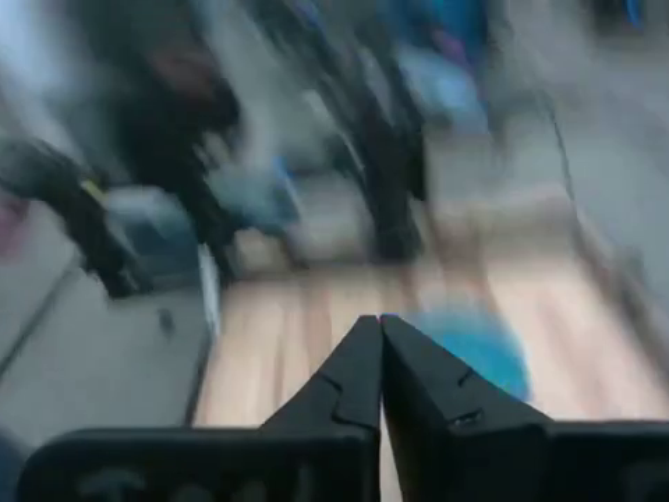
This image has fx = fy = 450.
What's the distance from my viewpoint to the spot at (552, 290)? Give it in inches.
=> Around 31.5in.
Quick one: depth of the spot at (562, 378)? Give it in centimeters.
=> Around 66.6cm.
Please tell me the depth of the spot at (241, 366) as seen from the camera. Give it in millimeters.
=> Around 800mm.
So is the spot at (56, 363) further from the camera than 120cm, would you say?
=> Yep.
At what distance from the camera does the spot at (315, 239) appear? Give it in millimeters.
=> Around 1008mm.
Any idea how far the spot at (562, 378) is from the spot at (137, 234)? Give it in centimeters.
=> Around 83.6cm.
